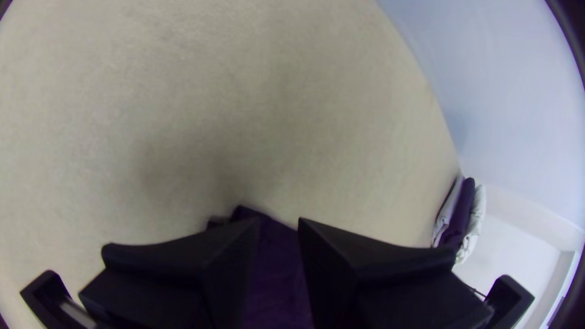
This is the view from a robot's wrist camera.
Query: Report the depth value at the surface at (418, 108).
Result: Maybe 21.7 cm.
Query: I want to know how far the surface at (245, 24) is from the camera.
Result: Somewhere near 10.3 cm.
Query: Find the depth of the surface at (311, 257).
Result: About 8.0 cm.
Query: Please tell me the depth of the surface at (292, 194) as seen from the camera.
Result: 15.4 cm.
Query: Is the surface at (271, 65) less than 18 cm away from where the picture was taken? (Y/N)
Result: Y
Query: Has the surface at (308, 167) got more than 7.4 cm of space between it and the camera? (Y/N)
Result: Y
